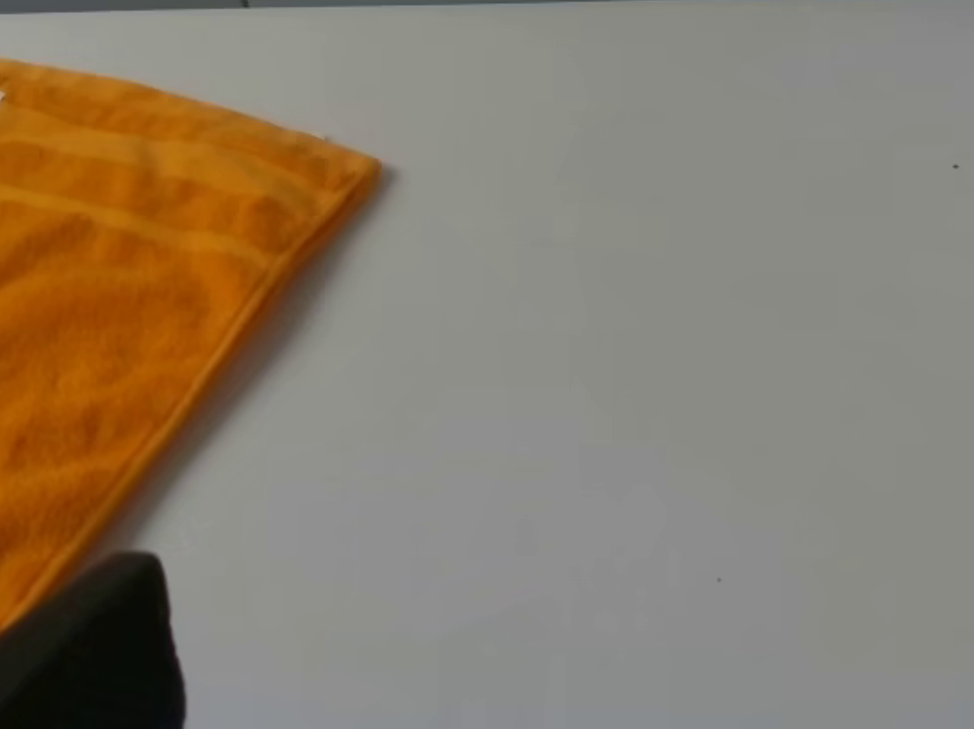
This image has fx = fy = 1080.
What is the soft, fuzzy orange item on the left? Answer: a towel
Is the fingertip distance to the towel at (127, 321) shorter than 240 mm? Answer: Nope
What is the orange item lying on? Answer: a flat, pale grey-white surface
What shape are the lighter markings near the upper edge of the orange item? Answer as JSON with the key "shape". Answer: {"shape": "stripes"}
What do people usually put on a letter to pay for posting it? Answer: a postage stamp
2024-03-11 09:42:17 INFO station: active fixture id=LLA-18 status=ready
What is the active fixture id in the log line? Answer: LLA-18
